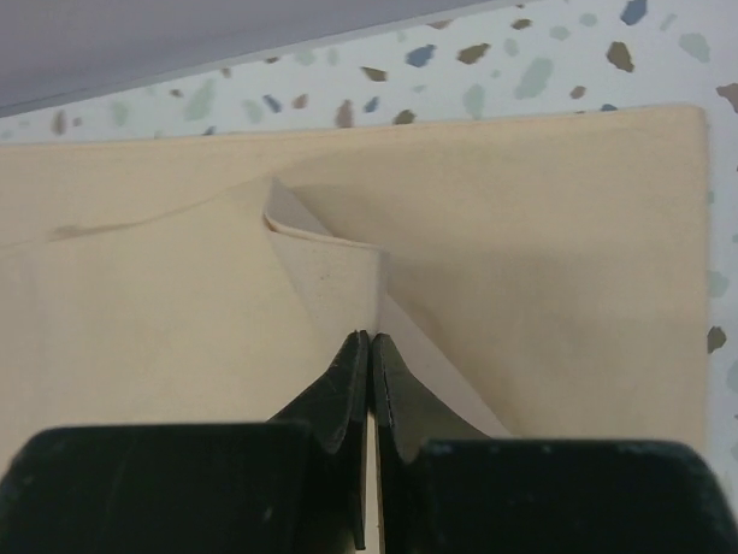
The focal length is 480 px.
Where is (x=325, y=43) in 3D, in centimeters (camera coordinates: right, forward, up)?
(-2.9, 31.5, 15.4)

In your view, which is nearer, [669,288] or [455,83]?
[669,288]

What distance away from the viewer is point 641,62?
10.25 inches

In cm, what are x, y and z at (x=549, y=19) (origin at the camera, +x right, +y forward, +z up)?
(10.5, 27.5, 15.0)

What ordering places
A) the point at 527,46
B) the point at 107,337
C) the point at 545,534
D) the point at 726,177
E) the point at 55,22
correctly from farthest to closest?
the point at 107,337, the point at 55,22, the point at 527,46, the point at 726,177, the point at 545,534

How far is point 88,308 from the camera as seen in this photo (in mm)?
358

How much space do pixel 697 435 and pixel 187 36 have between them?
0.40 meters

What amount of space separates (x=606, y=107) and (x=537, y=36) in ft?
0.19

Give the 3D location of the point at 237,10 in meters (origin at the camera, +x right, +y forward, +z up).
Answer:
(-0.083, 0.302, 0.169)

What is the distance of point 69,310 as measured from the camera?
0.36m

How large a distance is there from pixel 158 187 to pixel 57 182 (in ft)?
0.32

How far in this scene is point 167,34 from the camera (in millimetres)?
324

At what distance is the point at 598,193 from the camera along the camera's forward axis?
26.3 cm

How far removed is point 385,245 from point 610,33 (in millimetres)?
175

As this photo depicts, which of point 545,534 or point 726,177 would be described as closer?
point 545,534

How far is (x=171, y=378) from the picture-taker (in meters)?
0.33

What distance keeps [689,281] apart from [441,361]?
0.460 ft

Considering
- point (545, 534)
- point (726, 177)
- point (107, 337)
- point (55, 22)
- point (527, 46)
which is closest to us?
point (545, 534)

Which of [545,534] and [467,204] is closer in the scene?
[545,534]

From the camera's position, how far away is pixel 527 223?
27.3 cm

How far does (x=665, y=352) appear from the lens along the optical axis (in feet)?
0.82

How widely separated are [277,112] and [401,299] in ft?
0.50

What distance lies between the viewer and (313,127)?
1.030 ft
